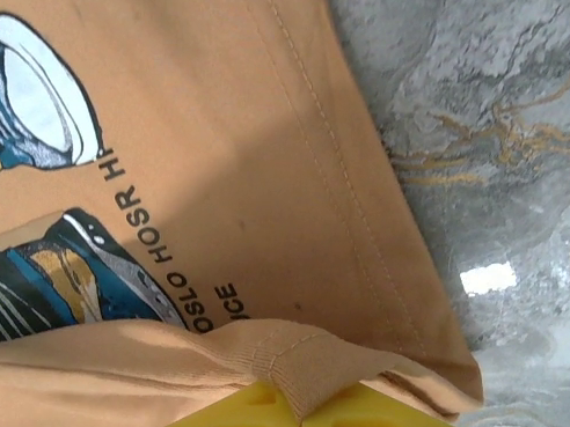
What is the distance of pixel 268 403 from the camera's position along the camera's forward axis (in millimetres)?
78

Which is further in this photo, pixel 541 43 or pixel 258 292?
pixel 258 292

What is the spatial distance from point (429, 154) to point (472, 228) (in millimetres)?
24

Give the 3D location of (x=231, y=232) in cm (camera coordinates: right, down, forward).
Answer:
(-1.7, 0.6, 14.2)

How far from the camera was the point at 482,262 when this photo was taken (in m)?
0.123

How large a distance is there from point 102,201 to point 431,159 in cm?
10.6

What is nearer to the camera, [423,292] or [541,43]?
[541,43]

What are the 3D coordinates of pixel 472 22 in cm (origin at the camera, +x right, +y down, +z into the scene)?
(4.2, -4.2, 10.0)

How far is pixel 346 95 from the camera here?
114 mm

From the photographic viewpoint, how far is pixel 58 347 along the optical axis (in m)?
0.167

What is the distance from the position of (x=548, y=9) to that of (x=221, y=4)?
0.074 metres

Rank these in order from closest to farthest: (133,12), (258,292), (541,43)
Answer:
1. (541,43)
2. (133,12)
3. (258,292)

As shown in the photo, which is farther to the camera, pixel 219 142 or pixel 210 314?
pixel 210 314

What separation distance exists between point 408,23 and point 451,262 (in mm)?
64

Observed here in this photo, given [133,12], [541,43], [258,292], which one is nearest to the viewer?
[541,43]

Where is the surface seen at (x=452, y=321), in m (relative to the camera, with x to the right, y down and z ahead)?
(0.049, 0.032, 0.131)

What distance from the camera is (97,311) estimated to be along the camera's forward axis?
0.583 feet

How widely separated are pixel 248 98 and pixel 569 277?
9.8cm

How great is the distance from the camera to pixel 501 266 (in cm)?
12.2

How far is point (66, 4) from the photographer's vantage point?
126mm

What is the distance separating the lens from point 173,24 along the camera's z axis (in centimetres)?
12.0

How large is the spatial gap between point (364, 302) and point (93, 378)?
0.101 m

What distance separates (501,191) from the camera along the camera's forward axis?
0.372 feet
